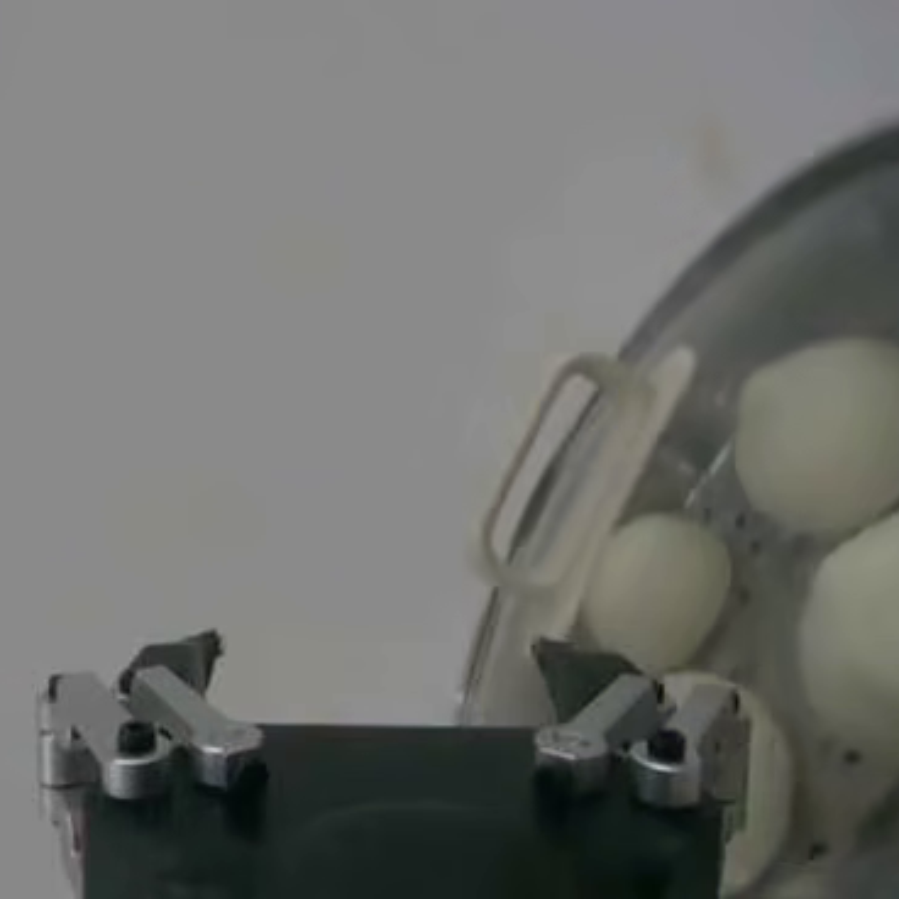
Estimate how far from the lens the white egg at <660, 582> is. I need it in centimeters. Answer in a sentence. That's 35.3 cm.
